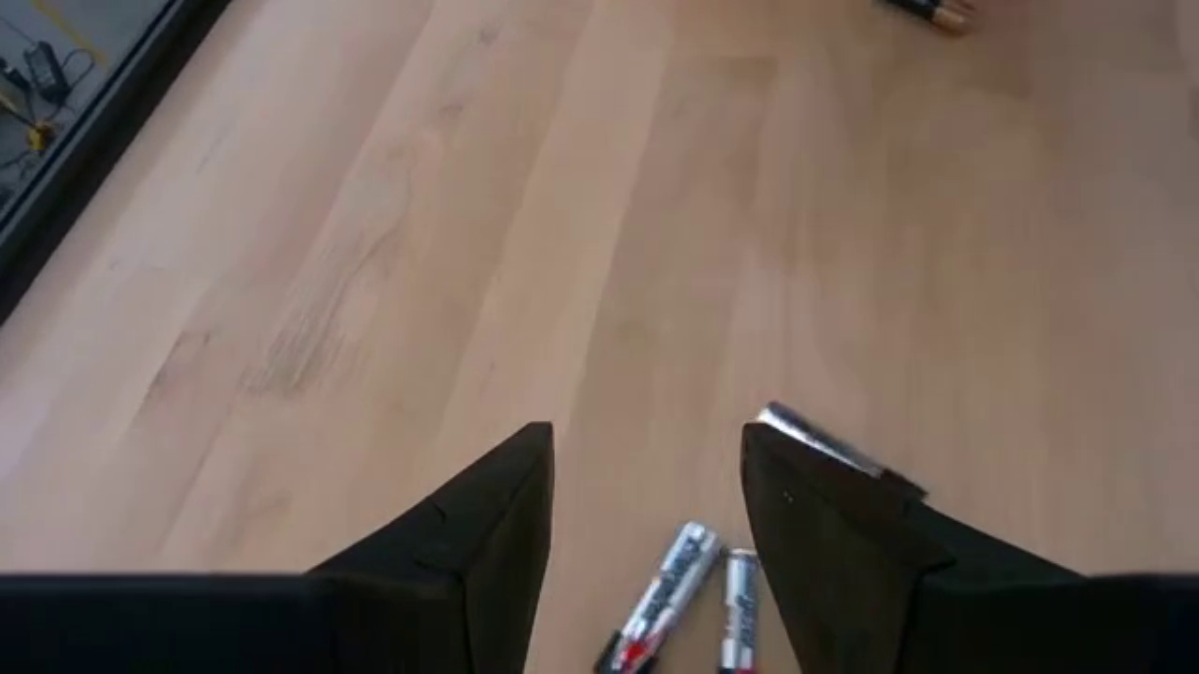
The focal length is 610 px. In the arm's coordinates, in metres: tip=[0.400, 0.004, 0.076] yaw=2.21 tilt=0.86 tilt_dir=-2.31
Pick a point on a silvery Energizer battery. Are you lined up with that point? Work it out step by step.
Silvery Energizer battery: pixel (739, 644)
Spot straight below the gripper: (698, 531)
Gap right in the image: about 0.008 m
Gap up in the image: about -0.030 m
Image right, in the arm's axes = (cos(yaw), sin(yaw)) = (cos(2.21), sin(2.21)) = (-0.597, 0.803)
Image up, in the arm's axes = (-sin(yaw), cos(yaw)) = (-0.803, -0.597)
Move = gap right * image right + gap up * image up = 0.008 * (-0.597, 0.803) + (-0.030) * (-0.803, -0.597) = (0.019, 0.024) m
Goal = tip + move = (0.400, 0.004) + (0.019, 0.024) = (0.419, 0.028) m
Length of the move = sqrt(0.019^2 + 0.024^2) = 0.031 m
Lined up (within 0.02 m)? 0.031 >= 0.02, so no
